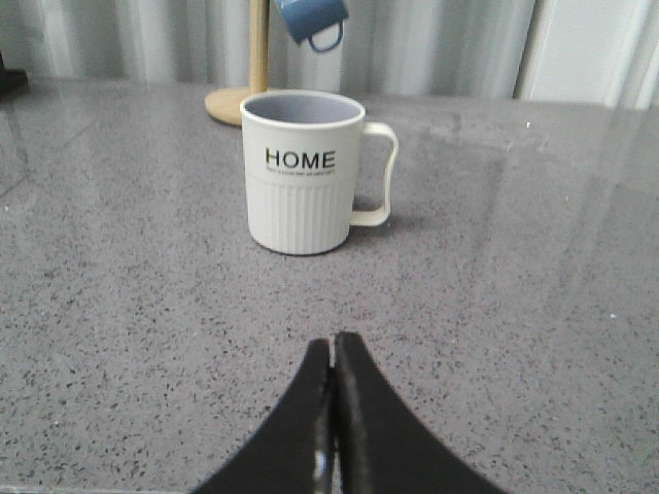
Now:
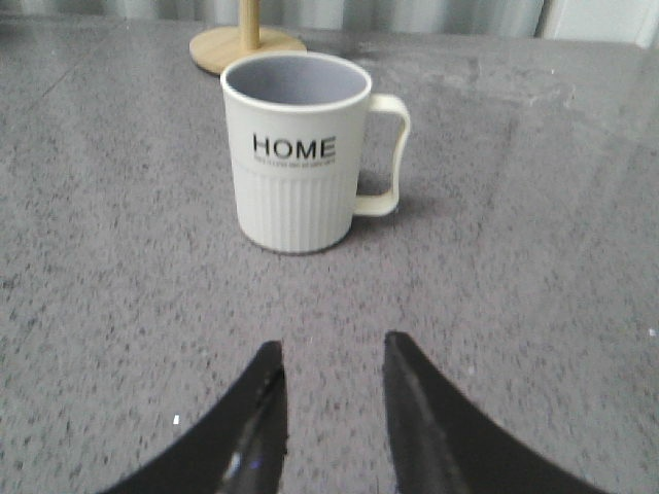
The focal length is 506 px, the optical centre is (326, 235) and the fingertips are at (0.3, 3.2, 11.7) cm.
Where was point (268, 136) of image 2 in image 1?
[278, 149]
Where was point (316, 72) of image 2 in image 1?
[318, 104]
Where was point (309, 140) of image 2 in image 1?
[313, 152]
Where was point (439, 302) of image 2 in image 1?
[426, 292]
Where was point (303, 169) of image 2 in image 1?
[307, 177]
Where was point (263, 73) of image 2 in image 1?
[274, 103]
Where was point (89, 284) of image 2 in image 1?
[119, 275]
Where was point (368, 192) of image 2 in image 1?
[362, 210]
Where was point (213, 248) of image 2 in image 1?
[227, 251]
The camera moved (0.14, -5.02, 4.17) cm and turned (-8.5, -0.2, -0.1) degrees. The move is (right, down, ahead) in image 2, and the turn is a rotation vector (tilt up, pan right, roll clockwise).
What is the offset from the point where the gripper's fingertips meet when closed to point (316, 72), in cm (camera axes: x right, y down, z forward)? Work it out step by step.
Same point in image 1: (318, 104)
Lens distortion: small
Corrected for the turn = (318, 104) rotated by (8.5, 0.2, 0.1) degrees = (320, 20)
Disparity in y = 20 − 72 = -52 px
Pixels from centre = 20 − 235 = -215 px
Depth = (focal length × move down − pixels from centre × move ahead) ÷ disparity = (506 × (-5.02) − (-215) × 4.17) ÷ (-52) = (-2540.12 − (-896.55)) ÷ (-52) = -1643.57 ÷ (-52) = 31.6 cm
Right of the camera = (x − centre x) × depth ÷ focal length = (316 − 326) × 31.6 ÷ 506 = -0.6 cm
Down from the camera = (y − centre y) × depth ÷ focal length = (72 − 235) × 31.6 ÷ 506 = -10.2 cm
From the fingertips = (right, down, depth) − fingertips = (-0.6, -10.2, 31.6) − (0.3, 3.2, 11.7) = (-0.9, -13.4, 19.9) cm
Between the fingers? no
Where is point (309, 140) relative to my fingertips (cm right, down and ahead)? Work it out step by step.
Same point in image 1: (313, 152)
Lens distortion: small
Corrected for the turn = (313, 152) rotated by (8.5, 0.2, 0.1) degrees = (315, 72)
Disparity in y = 72 − 140 = -68 px
Pixels from centre = 72 − 235 = -163 px
Depth = (focal length × move down − pixels from centre × move ahead) ÷ disparity = (506 × (-5.02) − (-163) × 4.17) ÷ (-68) = (-2540.12 − (-679.71)) ÷ (-68) = -1860.41 ÷ (-68) = 27.4 cm
Right of the camera = (x − centre x) × depth ÷ focal length = (309 − 326) × 27.4 ÷ 506 = -0.9 cm
Down from the camera = (y − centre y) × depth ÷ focal length = (140 − 235) × 27.4 ÷ 506 = -5.1 cm
From the fingertips = (right, down, depth) − fingertips = (-0.9, -5.1, 27.4) − (0.3, 3.2, 11.7) = (-1.2, -8.3, 15.7) cm
Between the fingers? no
